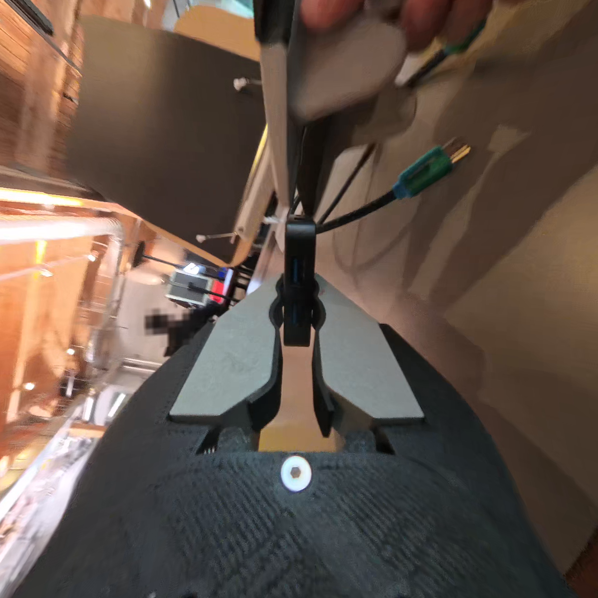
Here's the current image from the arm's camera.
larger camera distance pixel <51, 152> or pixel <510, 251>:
pixel <51, 152>
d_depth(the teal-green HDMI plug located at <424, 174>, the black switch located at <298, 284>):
3.9 centimeters
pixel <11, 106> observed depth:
281.9 centimeters
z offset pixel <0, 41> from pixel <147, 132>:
208.3 centimeters
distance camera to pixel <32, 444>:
431.1 centimeters
